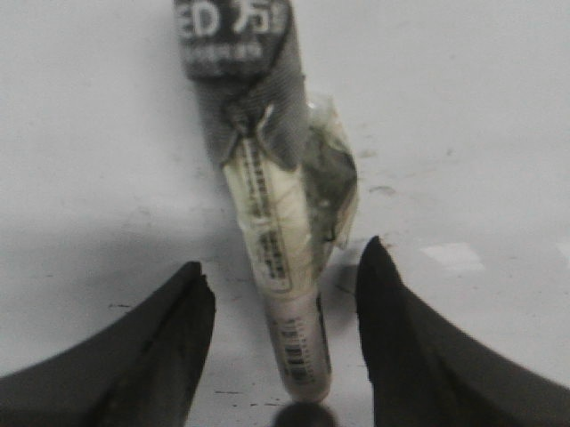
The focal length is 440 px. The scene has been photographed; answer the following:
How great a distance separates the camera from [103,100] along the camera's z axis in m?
0.107

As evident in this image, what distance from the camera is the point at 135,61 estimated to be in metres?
0.102

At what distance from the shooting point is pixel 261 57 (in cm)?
7.7

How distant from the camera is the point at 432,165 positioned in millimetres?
112

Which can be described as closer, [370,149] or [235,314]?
[370,149]

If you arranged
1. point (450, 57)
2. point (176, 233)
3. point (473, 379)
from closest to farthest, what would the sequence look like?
point (473, 379), point (450, 57), point (176, 233)

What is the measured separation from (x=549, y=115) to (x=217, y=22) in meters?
0.080

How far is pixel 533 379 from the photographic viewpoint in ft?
0.214

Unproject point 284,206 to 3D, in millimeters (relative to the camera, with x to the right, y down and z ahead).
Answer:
(0, 3, 90)

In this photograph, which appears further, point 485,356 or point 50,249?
point 50,249

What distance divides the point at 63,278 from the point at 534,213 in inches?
5.43

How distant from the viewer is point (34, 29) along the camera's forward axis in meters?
0.100

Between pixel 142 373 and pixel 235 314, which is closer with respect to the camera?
pixel 142 373

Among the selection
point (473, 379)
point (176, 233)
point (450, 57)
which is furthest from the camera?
point (176, 233)

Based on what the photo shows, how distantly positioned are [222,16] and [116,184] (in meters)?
0.064

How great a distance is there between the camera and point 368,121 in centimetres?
10.6

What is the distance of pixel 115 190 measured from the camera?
120mm

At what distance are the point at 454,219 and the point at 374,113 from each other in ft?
0.127

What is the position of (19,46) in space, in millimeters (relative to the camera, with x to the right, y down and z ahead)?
(-62, -34, 102)

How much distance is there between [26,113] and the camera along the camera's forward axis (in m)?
0.110

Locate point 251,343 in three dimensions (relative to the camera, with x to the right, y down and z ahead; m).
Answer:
(-0.011, 0.050, 0.147)

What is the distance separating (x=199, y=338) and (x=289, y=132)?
5.6 centimetres

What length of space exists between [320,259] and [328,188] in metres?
0.017
